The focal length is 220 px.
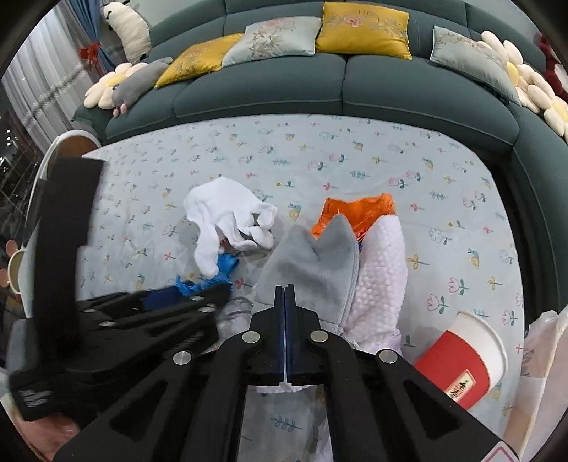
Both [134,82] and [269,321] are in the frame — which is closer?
[269,321]

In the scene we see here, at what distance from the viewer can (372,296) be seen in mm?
106

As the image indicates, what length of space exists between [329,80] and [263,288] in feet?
2.285

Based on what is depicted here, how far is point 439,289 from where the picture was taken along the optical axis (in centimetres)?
15.3

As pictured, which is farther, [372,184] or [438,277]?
[372,184]

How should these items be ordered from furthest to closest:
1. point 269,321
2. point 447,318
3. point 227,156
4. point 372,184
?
point 227,156, point 372,184, point 447,318, point 269,321

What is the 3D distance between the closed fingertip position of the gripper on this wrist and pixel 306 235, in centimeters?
4.9

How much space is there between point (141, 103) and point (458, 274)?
4.354 feet

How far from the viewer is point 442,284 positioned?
155 mm

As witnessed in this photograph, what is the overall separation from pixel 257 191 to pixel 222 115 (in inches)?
26.00

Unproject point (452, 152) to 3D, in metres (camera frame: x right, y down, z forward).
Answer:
(0.243, -0.126, 0.232)

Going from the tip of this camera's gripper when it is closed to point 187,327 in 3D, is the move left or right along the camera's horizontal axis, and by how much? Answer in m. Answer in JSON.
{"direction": "left", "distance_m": 0.046}

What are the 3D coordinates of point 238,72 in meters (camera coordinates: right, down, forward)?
(-0.181, -0.647, 0.661)

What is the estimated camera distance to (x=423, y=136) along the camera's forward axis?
255 millimetres

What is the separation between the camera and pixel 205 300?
0.129m

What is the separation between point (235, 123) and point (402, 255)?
34.3 cm

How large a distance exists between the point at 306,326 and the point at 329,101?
708 millimetres

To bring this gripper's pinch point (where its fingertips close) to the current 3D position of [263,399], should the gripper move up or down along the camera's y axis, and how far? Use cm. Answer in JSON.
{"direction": "down", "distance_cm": 8.6}

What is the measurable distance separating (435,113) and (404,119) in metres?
0.112

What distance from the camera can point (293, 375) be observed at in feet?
0.214

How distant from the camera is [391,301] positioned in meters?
0.104

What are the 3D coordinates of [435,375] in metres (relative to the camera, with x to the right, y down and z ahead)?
(0.091, 0.083, 0.091)

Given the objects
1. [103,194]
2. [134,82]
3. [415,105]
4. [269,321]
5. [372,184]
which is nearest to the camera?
[269,321]

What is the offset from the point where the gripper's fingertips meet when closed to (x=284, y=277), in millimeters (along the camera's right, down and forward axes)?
(-1, -12, 11)

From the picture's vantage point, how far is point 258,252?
20.4cm

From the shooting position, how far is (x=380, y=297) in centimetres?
10.5

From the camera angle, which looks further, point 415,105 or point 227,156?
point 415,105
